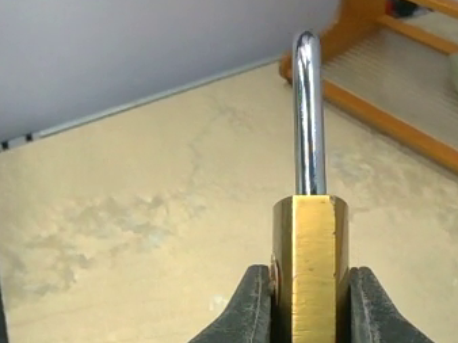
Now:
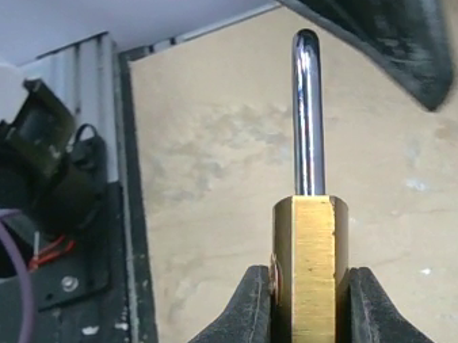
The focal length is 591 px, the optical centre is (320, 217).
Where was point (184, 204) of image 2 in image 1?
[48, 297]
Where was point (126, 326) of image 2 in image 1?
out of view
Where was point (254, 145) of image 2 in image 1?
[121, 235]
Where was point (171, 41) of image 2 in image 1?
[27, 137]
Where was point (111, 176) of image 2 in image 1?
out of view
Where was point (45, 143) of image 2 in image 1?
out of view
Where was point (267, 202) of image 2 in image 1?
[137, 289]
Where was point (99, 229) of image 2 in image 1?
out of view
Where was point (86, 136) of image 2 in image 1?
out of view
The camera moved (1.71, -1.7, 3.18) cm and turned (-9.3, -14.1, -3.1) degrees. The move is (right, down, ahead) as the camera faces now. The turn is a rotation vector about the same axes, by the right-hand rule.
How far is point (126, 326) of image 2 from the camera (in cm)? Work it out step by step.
In image 1: out of view, so can't triangulate
Estimated depth ~ 49.7 cm
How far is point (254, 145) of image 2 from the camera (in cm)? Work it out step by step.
In image 1: (121, 235)
Lens distortion: small
Corrected for the turn = (121, 235) rotated by (9.3, 14.1, 3.1) degrees = (274, 133)
Shift in x = 274 - 254 = 20 px
Pixels from centre = 274 - 320 = -46 px
Depth = (focal length * move right - pixels from centre * move ahead) / shift = (591 * 1.71 - (-46) * 3.18) / 20 = (1010.61 - (-146.28)) / 20 = 1156.89 / 20 = 57.8 cm
